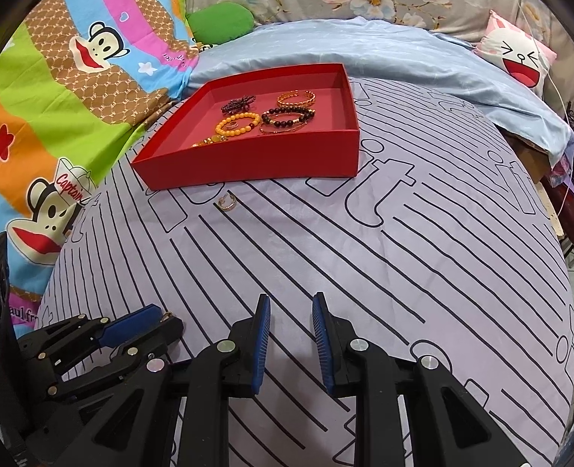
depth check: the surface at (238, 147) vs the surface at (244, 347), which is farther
the surface at (238, 147)
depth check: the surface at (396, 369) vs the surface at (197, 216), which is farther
the surface at (197, 216)
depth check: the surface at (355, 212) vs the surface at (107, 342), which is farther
the surface at (355, 212)
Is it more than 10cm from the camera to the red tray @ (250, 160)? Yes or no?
yes
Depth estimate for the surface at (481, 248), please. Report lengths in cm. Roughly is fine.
approx. 14cm
